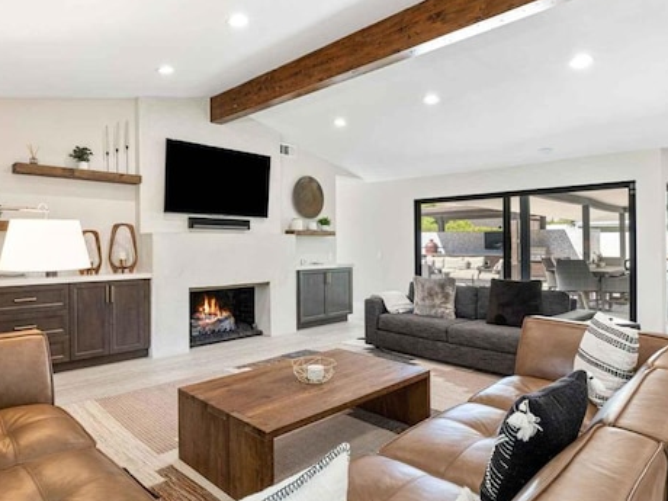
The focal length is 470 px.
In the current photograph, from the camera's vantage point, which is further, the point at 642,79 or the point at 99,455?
the point at 642,79

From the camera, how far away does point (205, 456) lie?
7.82ft

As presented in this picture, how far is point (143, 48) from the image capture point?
11.4 feet

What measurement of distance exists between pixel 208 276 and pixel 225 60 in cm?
244

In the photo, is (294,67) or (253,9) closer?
(253,9)

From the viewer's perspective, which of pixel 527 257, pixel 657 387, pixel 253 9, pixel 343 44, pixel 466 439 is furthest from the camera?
pixel 527 257

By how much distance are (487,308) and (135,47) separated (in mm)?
4029

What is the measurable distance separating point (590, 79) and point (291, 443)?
391 cm

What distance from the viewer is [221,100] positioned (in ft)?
17.0

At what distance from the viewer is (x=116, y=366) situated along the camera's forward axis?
445 centimetres

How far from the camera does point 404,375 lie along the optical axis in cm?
294

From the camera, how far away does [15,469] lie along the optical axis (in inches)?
61.4

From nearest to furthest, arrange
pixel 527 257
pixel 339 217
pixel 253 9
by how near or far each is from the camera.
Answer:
pixel 253 9
pixel 527 257
pixel 339 217

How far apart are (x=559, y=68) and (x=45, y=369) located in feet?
14.4

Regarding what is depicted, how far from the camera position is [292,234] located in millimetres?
6353

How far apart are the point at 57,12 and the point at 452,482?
3.18 meters

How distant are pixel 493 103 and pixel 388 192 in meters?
3.14

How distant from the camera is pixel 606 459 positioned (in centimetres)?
107

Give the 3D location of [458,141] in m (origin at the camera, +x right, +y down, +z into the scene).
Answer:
(1.53, -1.36, 5.96)

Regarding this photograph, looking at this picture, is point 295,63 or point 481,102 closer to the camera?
point 295,63

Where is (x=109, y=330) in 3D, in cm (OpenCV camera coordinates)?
(-223, 79, 447)

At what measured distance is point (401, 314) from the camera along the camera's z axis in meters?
5.16

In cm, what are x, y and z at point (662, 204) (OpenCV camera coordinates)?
(366, -53, 558)
